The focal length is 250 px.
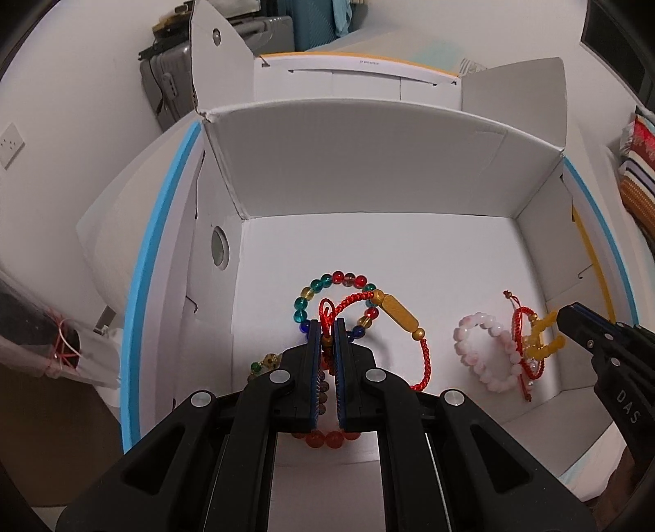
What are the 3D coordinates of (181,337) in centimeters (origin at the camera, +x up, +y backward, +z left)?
(-3.6, -11.3, 7.5)

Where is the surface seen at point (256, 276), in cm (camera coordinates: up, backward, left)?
(-0.6, -21.1, 6.0)

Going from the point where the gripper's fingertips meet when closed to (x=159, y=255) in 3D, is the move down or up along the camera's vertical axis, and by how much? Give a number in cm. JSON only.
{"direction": "up", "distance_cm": 4.1}

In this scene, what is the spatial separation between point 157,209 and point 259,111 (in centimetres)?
9.3

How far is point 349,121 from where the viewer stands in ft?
0.497

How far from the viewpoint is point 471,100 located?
28.9cm

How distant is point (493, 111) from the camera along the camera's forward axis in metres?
0.248

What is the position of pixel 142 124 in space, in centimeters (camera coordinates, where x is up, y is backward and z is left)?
(45.2, -53.1, 57.1)

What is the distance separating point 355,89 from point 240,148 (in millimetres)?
258

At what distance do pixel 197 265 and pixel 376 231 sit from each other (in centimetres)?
16.0

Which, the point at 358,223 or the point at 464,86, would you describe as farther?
the point at 464,86

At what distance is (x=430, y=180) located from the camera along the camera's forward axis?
0.666ft

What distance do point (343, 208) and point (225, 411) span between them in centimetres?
20.4

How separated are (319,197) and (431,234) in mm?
116

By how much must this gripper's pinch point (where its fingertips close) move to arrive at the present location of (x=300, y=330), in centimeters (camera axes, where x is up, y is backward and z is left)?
(-1.3, -6.2, 1.9)

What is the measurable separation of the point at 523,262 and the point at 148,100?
955 millimetres

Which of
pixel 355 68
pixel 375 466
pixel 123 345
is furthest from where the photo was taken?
pixel 355 68

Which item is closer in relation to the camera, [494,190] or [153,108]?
[494,190]

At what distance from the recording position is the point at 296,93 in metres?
0.306

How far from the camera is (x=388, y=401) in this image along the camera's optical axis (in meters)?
0.063

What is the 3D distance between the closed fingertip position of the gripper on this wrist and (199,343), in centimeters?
7.6

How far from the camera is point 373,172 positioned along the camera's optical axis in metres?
0.195

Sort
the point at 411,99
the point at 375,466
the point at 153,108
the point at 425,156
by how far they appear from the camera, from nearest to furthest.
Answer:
the point at 375,466
the point at 425,156
the point at 411,99
the point at 153,108

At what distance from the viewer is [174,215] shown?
108 mm

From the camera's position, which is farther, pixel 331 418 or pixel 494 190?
pixel 494 190

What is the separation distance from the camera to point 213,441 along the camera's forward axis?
0.185 ft

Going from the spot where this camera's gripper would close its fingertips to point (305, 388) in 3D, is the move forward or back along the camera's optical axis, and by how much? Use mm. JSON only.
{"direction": "back", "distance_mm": 54}
